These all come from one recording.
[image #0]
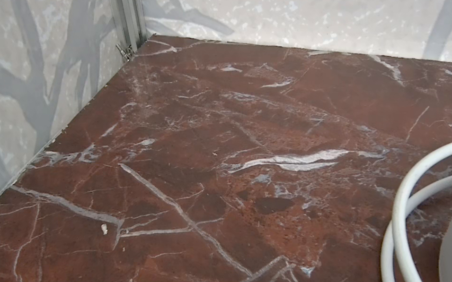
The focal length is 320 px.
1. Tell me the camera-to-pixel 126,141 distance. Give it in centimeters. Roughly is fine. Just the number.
28
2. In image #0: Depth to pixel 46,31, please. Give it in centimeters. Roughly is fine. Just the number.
35
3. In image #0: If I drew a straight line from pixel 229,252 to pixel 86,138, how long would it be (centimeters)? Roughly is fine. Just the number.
17
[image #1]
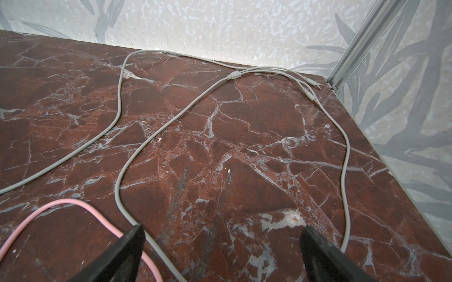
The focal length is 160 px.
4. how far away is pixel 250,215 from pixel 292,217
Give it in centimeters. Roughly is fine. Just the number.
5
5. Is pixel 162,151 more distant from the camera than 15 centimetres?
Yes.
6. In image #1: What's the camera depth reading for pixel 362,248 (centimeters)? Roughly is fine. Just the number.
17
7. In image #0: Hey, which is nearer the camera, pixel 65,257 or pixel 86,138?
pixel 65,257
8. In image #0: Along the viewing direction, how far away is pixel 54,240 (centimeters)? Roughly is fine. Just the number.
21
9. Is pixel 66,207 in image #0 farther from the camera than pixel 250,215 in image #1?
Yes.
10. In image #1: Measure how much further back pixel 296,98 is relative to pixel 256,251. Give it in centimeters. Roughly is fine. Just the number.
17
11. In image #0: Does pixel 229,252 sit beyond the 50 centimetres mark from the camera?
No.
